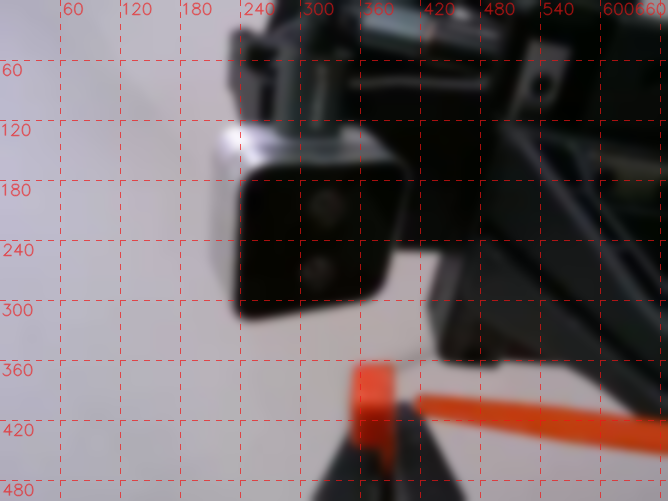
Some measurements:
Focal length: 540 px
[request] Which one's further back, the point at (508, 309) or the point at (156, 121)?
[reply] The point at (156, 121).
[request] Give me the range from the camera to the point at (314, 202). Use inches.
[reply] ~5 inches.
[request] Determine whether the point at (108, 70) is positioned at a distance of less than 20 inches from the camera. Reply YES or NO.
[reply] NO.
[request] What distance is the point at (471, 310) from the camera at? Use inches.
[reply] ~5 inches.
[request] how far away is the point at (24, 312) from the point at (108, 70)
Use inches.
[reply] ~19 inches.
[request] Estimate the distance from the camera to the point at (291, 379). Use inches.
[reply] ~34 inches.
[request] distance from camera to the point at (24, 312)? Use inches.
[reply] ~20 inches.
